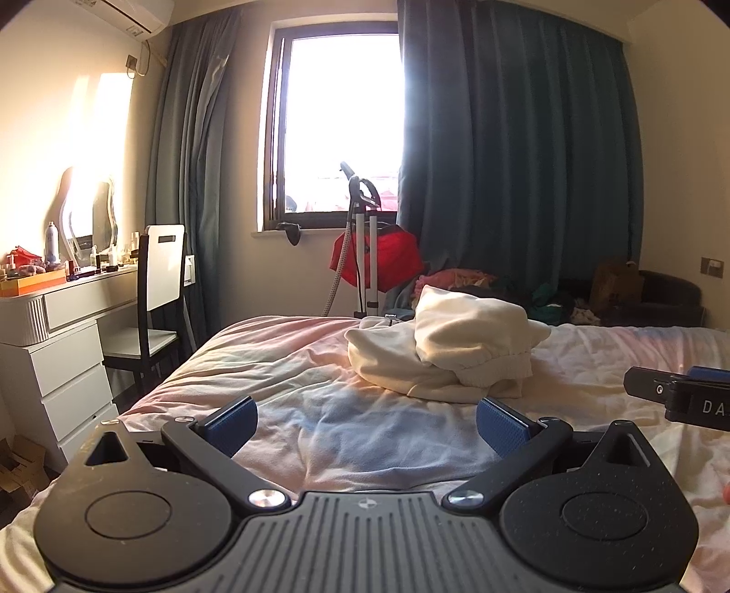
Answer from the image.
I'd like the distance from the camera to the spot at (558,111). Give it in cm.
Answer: Around 146 cm
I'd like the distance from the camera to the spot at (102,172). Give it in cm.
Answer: Around 126 cm
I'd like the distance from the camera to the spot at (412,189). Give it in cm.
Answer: Around 164 cm
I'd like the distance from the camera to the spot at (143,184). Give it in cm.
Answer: Around 164 cm
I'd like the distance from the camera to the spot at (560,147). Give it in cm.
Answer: Around 152 cm
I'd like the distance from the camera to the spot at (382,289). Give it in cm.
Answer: Around 152 cm
